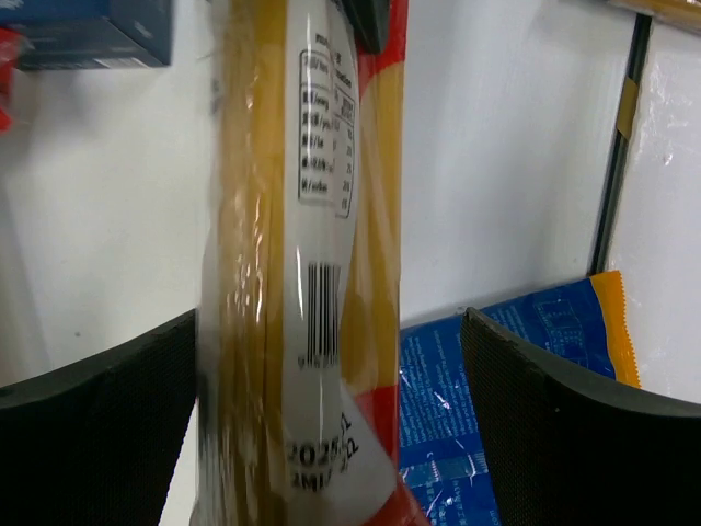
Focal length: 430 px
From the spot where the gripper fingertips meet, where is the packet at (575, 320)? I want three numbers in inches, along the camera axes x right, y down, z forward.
(6.1, 0.7, 5.2)
